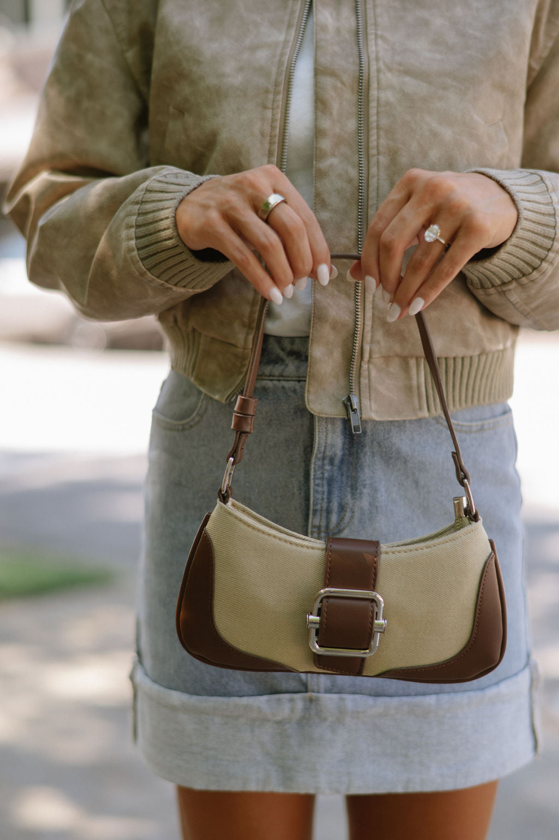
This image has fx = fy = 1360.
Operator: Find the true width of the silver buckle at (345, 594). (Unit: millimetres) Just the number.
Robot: 63
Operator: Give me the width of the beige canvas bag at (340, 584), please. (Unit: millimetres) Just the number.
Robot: 263
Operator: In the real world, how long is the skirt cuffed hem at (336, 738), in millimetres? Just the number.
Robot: 359
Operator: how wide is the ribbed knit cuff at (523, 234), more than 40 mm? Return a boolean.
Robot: True
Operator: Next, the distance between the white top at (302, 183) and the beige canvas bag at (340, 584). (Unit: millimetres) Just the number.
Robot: 364
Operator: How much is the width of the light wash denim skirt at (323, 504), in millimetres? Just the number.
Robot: 421
